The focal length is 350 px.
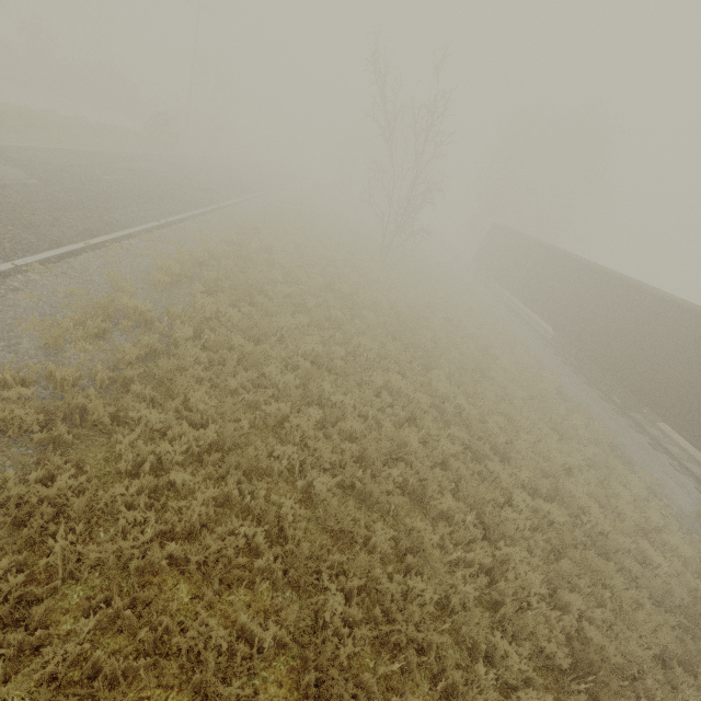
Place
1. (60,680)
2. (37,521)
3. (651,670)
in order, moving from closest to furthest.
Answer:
(60,680) < (37,521) < (651,670)

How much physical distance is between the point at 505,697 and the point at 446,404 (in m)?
6.66

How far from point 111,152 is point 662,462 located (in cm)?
2985

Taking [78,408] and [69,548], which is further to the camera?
[78,408]

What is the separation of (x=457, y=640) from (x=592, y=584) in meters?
3.93

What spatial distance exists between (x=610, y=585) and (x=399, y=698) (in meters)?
4.98

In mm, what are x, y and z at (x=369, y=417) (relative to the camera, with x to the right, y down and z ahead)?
(472, 1658, 8625)

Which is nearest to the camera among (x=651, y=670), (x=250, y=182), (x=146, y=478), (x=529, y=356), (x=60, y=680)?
(x=60, y=680)

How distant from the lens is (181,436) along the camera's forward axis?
6.11m

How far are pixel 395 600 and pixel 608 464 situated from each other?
9705 mm

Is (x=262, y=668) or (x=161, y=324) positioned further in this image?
(x=161, y=324)

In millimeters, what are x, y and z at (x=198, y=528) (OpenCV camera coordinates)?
(-2103, 2468, 4859)

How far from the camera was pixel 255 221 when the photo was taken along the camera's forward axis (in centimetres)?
1841

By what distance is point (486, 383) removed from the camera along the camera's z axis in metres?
13.1

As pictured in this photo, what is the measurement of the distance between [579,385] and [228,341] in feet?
52.9

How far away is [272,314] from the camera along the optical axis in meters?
11.3

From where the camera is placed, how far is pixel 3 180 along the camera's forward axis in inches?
439

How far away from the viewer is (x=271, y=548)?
5.25 metres

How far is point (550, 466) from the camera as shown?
9852mm

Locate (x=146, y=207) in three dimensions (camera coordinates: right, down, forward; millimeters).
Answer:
(-8401, -5878, 14414)

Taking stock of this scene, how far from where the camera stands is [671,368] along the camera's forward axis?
510 inches

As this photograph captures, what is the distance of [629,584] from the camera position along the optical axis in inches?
299

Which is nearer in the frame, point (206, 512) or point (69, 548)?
point (69, 548)
